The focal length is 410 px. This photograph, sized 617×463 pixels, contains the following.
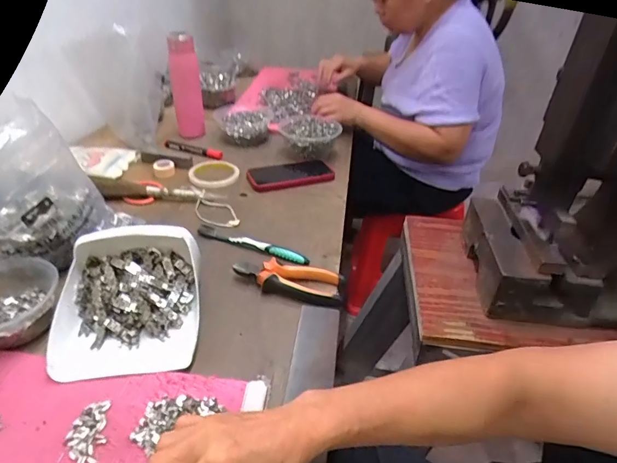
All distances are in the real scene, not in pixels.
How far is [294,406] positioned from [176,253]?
292 millimetres

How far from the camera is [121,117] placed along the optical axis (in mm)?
886

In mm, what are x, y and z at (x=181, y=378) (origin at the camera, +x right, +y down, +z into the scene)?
(-132, 153, 428)

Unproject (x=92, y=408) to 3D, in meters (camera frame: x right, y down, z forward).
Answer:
(-0.207, 0.170, 0.395)

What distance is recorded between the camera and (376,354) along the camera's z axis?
1.025 metres

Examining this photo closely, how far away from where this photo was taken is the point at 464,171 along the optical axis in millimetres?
1165

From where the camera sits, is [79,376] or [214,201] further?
[214,201]

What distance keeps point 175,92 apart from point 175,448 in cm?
80.4

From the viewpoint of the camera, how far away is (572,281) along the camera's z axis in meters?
0.536

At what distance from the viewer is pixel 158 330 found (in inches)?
18.76

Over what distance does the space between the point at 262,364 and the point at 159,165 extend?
498 millimetres

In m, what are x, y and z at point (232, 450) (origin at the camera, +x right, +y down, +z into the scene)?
(-0.056, 0.161, 0.302)

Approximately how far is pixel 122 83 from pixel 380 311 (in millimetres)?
730

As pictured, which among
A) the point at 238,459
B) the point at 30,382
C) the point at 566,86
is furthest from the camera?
the point at 566,86

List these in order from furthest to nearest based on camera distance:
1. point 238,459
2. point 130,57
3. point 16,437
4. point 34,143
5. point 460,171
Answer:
point 460,171
point 130,57
point 34,143
point 16,437
point 238,459

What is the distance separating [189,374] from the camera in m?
0.432

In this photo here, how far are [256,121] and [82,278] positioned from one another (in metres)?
0.560

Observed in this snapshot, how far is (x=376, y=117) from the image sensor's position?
1003 millimetres

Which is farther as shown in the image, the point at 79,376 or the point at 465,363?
the point at 79,376

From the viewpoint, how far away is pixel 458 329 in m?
0.562

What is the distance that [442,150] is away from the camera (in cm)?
106.9

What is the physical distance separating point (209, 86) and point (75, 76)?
33.9 cm

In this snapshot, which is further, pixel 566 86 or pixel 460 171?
pixel 460 171
